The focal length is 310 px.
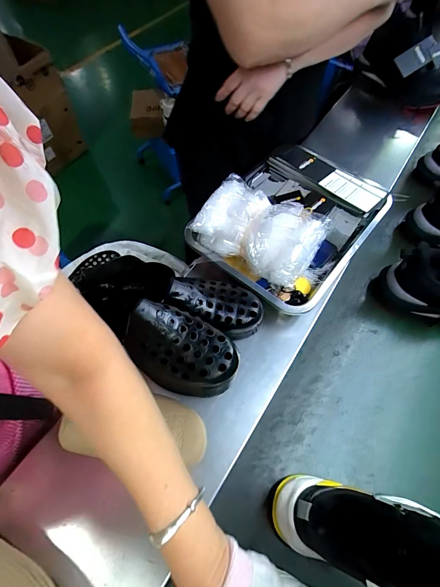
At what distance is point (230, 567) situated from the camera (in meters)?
0.268

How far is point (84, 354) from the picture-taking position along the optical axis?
0.240 m

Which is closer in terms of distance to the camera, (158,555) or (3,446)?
(158,555)

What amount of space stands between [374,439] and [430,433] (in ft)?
0.302

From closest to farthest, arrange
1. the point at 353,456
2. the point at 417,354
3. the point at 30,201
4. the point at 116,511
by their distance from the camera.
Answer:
the point at 30,201 → the point at 116,511 → the point at 353,456 → the point at 417,354

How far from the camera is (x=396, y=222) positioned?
656 mm

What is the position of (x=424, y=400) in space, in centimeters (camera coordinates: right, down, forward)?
(32.7, 17.0, 49.3)

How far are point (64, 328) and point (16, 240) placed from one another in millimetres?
86

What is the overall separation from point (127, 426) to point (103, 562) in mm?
251

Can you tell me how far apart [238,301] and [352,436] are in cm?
26.4

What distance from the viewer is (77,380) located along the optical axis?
0.240 metres

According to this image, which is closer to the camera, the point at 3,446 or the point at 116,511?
the point at 116,511

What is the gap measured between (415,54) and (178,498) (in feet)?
3.381

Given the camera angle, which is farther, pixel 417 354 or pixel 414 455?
pixel 417 354

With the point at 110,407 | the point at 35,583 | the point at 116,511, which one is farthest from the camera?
the point at 116,511

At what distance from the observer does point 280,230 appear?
468mm

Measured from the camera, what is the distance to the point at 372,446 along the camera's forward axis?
0.455 meters

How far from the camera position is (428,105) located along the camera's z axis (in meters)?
0.807

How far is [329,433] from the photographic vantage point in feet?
1.512

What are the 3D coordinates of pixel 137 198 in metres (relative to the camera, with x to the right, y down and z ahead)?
(-0.447, -0.519, 1.684)

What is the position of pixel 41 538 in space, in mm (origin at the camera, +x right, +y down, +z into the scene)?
(-218, 300, 378)

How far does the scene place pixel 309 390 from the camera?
0.488m

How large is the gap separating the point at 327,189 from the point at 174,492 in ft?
1.769
